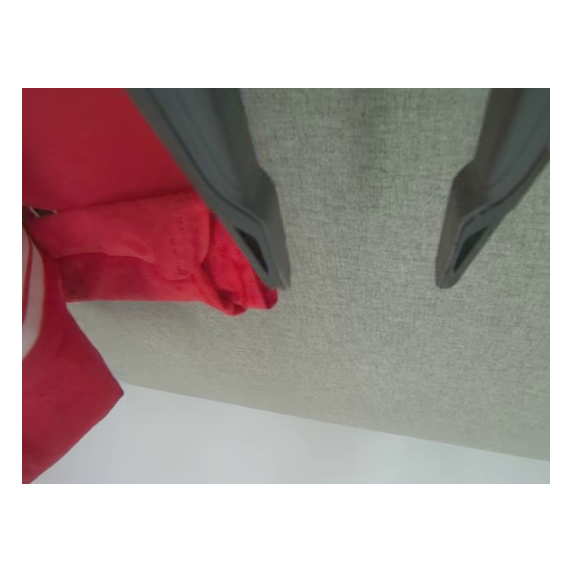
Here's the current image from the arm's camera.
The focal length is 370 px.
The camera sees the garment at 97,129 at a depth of 17.5 cm.
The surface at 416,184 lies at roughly 14.5 cm from the camera.
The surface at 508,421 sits 25.6 cm from the camera.
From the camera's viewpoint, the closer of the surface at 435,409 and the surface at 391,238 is the surface at 391,238.
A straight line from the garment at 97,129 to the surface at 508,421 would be 32.1 cm long.
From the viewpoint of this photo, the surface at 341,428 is 55.1 cm away.
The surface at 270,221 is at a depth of 8.8 cm.
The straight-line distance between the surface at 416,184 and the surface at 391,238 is 3.0 cm.
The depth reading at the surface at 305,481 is 52.3 cm.
